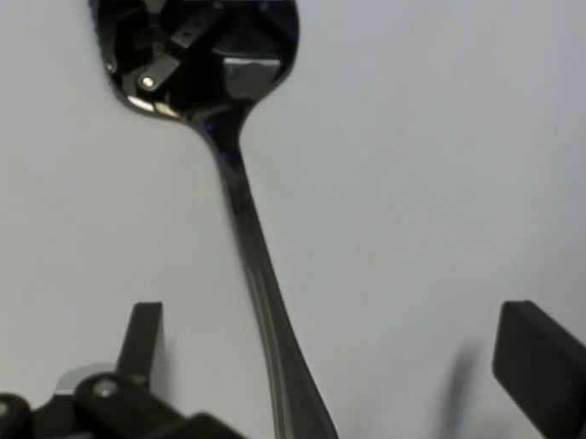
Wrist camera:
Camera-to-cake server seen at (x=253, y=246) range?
17.0 centimeters
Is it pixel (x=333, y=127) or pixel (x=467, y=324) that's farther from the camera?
Pixel (x=467, y=324)
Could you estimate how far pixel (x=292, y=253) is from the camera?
17.2 centimeters
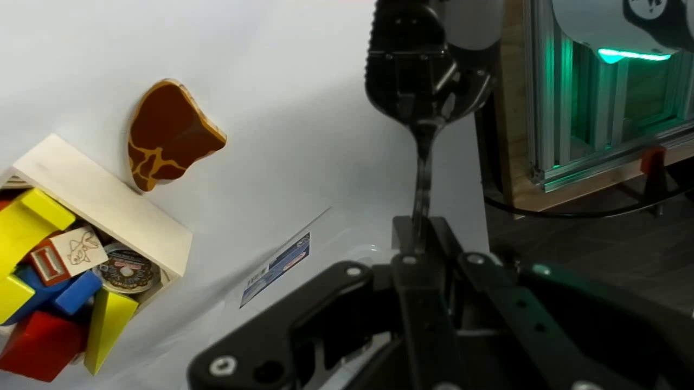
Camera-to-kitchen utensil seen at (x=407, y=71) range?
14.9 centimeters
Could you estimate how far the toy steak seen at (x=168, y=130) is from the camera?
30.5 centimeters
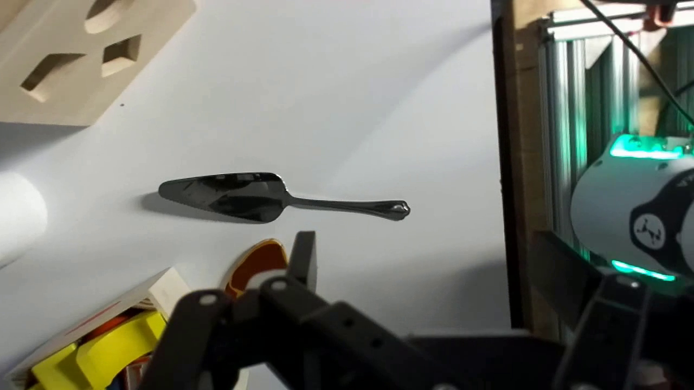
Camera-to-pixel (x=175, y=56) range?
34.8 centimeters
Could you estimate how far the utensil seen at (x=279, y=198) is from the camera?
37.4 centimeters
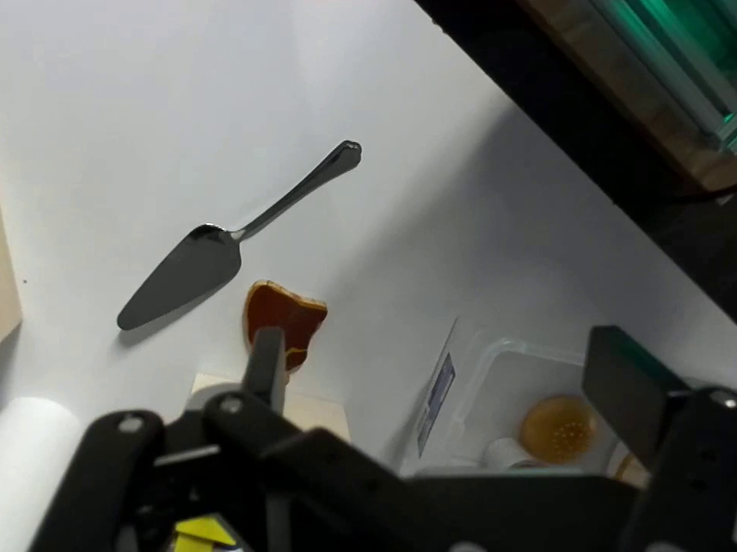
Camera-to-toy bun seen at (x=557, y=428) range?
53.3 centimeters
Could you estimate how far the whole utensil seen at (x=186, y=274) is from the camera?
43.3 centimeters
